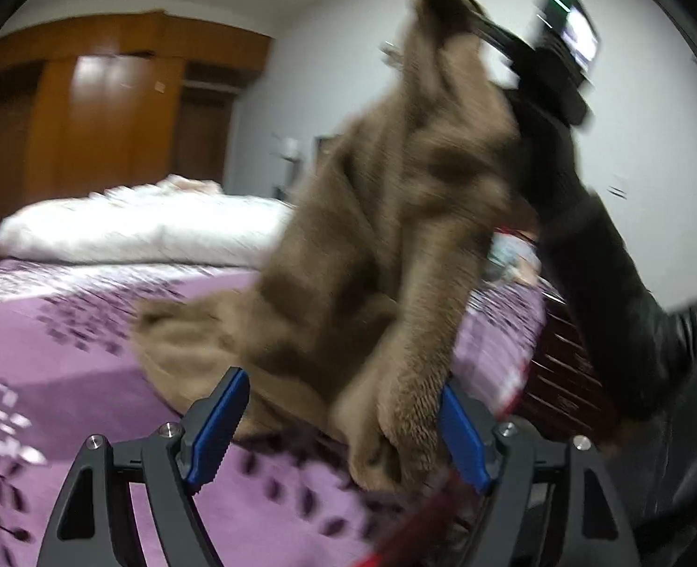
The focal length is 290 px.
Prompt: What depth does the camera see pixel 219,132 at (cm)? Format: JSON
Response: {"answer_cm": 298.6}

Prompt: What depth does the camera see pixel 553,420 at (cm)? Format: JSON
Response: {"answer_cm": 83.3}

Prompt: What depth does the camera see pixel 138,420 at (cm)? Format: JSON
Response: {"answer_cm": 21.6}

